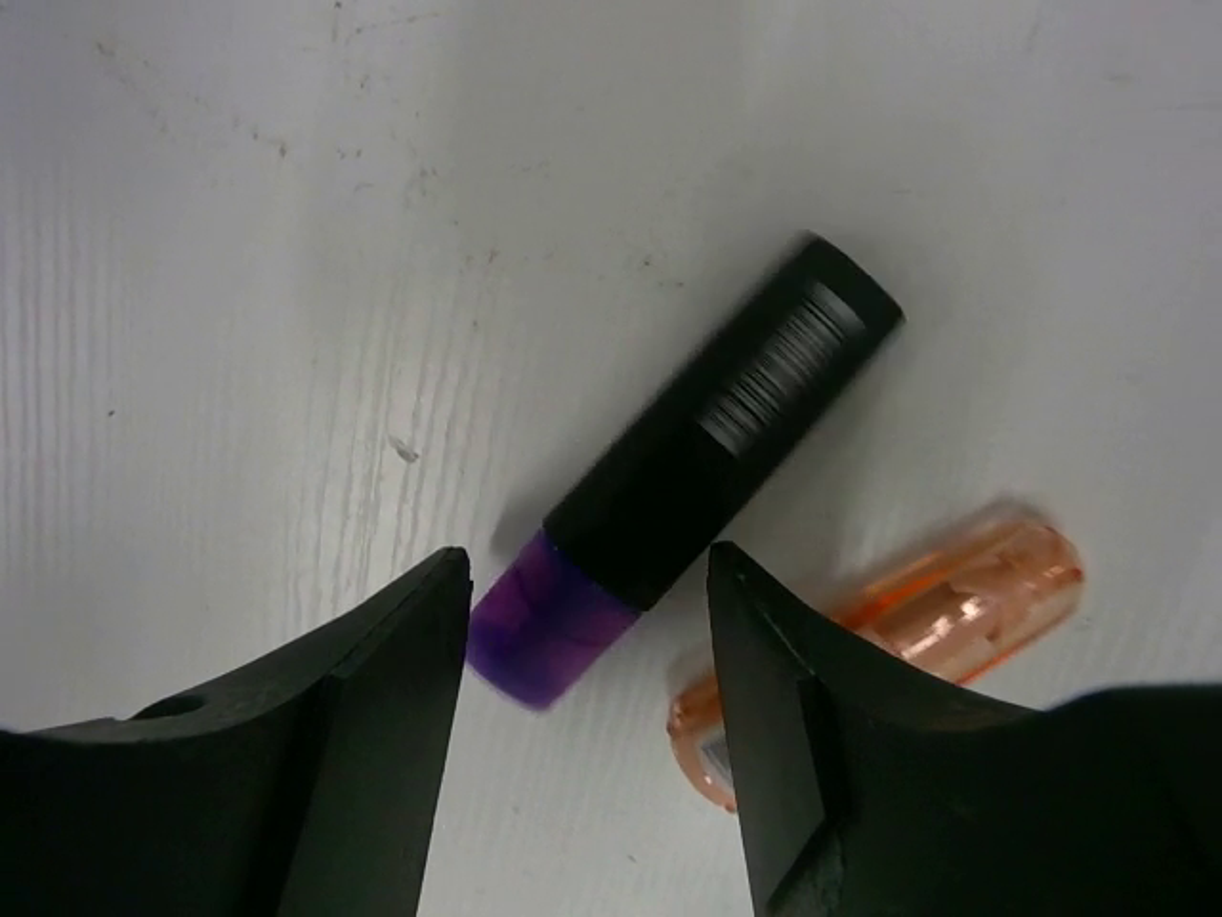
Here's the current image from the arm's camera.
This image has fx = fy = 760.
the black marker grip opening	26 millimeters
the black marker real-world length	103 millimeters
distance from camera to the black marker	135 millimeters
